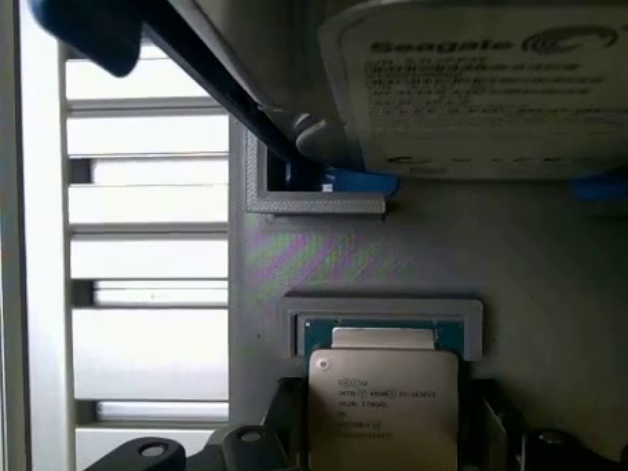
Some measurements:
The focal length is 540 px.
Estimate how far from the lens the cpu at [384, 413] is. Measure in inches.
5.8 in
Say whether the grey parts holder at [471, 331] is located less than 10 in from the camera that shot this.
Yes
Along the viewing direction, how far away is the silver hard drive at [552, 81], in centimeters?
5.8 cm
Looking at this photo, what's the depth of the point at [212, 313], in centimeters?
17.5 cm
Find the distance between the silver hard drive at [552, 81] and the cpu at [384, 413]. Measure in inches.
4.3 in
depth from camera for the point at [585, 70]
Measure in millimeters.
54 mm
